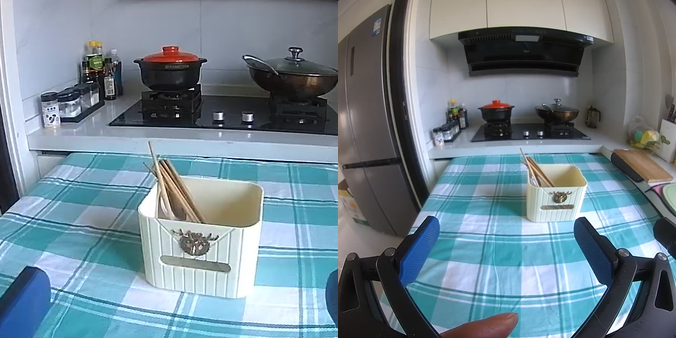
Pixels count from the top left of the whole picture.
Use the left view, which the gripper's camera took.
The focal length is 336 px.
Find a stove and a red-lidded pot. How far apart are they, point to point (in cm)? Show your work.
Stove: pixel (233, 117), depth ~ 104.8 cm
Red-lidded pot: pixel (171, 68), depth ~ 105.4 cm
Difference across the image ~ 25.8 cm
Depth difference = 105.4 - 104.8 = 0.6 cm
Straight-line distance = sqrt(difference across the image**2 + depth difference**2) = sqrt(25.8**2 + 0.6**2) = 25.8 cm
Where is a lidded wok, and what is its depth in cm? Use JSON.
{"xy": [293, 76], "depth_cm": 94.0}
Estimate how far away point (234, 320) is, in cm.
41.2
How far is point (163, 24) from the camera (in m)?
1.315
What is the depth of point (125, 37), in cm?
135.7
